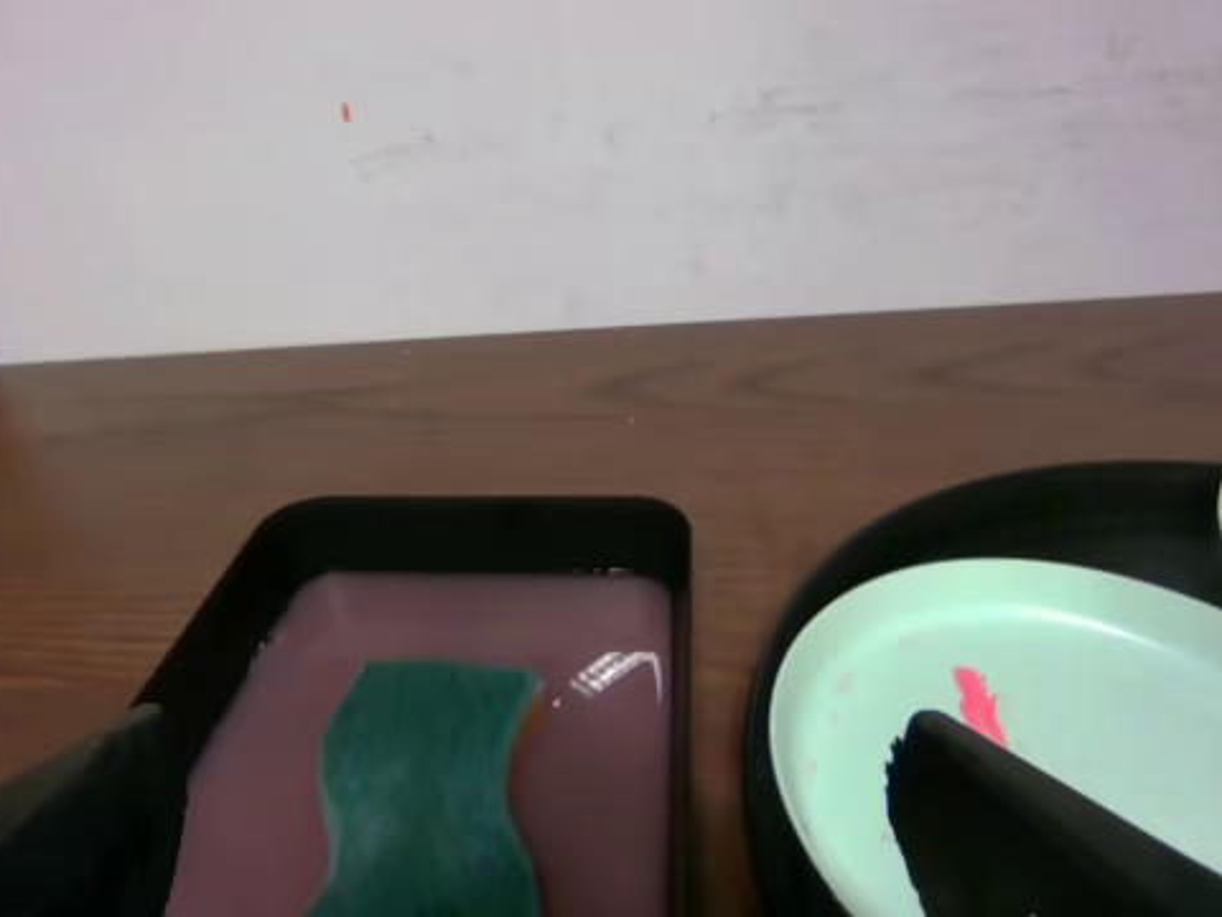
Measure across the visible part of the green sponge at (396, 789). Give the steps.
Real size ≈ 5.8 cm
Edge pixels: (324, 789), (505, 789)
Size in the image = 505 - 324 = 181 px
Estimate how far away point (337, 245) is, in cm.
60.5
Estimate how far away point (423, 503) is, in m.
0.368
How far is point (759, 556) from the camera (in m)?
0.375
